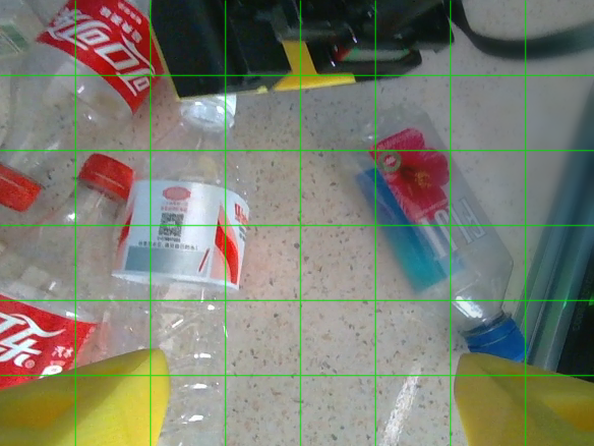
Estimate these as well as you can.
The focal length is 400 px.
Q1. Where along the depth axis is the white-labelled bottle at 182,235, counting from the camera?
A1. Roughly 7.5 in.

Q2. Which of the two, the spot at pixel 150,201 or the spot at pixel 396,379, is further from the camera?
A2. The spot at pixel 396,379 lies farther out.

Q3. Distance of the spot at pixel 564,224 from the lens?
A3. The spot at pixel 564,224 sits about 11.4 in away.

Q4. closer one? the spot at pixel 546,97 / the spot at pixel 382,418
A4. It's the spot at pixel 382,418.

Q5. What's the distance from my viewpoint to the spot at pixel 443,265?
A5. Looks like 8.4 in.

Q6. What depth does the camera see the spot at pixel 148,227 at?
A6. Somewhere near 7.6 in.

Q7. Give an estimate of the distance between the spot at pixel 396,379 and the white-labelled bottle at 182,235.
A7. It comes to 6.2 in.

